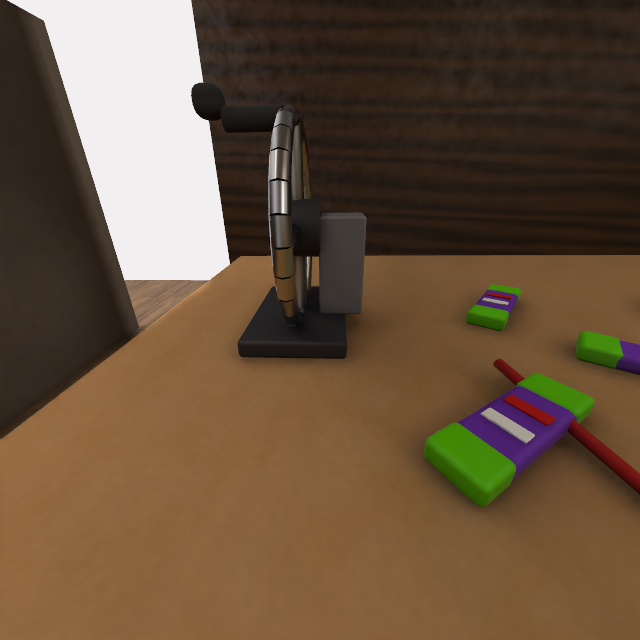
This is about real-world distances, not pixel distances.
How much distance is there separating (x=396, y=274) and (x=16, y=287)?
5.314 ft

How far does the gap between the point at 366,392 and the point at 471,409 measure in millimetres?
74

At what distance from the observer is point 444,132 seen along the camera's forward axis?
1.379m

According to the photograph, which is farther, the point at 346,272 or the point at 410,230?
the point at 410,230

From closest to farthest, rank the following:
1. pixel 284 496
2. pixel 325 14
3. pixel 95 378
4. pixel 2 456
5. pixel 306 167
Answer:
pixel 284 496, pixel 2 456, pixel 95 378, pixel 306 167, pixel 325 14

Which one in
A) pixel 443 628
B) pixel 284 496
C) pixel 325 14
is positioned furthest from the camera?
pixel 325 14

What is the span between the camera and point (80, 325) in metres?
1.568

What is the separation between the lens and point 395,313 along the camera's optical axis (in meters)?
0.357

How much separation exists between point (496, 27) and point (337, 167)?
32.66 inches

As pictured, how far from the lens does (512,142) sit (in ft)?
4.535

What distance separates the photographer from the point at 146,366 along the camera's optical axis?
0.260 metres

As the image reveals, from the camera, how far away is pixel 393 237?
1595 mm

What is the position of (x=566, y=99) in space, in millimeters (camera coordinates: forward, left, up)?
(1303, -1103, 987)

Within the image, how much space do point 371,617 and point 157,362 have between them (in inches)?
9.48

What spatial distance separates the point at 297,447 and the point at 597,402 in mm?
217

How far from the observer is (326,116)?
1.376m

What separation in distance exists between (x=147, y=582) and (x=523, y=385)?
237 millimetres

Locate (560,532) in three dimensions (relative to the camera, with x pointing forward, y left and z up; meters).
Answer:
(0.133, -0.110, -0.097)

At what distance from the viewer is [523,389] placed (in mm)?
201

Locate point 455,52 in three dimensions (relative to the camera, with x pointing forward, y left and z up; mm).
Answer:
(1255, -584, 1153)

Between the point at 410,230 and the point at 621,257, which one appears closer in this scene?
the point at 621,257

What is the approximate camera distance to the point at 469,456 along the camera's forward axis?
151 millimetres
